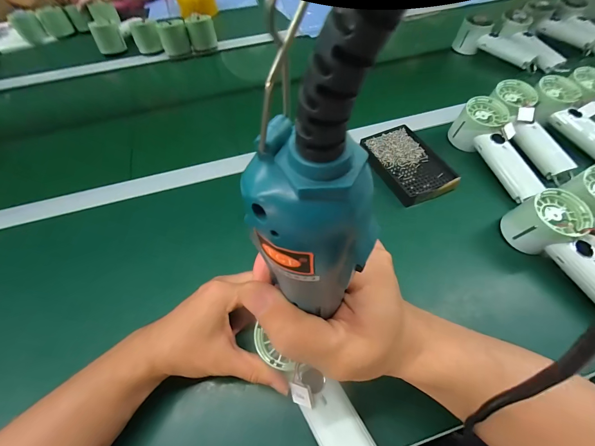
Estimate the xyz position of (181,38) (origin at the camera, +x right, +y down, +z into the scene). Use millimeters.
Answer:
(-282, -448, 669)

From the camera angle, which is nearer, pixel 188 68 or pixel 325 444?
pixel 325 444

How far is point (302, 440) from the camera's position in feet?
0.90

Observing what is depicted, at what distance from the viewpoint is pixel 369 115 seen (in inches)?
32.68

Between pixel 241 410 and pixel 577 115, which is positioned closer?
pixel 241 410

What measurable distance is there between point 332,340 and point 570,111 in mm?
589

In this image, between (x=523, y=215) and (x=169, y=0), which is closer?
(x=523, y=215)

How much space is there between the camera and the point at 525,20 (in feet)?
2.05

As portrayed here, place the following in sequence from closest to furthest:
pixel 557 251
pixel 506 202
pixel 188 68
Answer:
pixel 557 251 → pixel 506 202 → pixel 188 68

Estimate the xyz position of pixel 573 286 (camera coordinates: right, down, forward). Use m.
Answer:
(0.330, 0.076, 0.330)

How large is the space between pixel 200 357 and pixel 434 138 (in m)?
0.48

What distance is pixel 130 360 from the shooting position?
236 millimetres

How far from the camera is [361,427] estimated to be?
0.23 m

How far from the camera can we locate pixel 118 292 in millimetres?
940

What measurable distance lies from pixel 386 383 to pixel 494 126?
15.74 inches

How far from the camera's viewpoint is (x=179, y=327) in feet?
0.81

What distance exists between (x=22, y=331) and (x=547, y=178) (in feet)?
4.39

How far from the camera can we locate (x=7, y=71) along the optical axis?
30.64 inches

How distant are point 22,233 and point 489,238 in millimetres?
771

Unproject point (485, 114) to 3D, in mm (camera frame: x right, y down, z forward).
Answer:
(298, -172, 438)

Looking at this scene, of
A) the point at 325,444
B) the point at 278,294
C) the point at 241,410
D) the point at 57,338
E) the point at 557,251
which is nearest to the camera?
the point at 278,294

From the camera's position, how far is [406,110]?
815 millimetres

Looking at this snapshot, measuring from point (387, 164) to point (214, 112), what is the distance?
1.379 ft
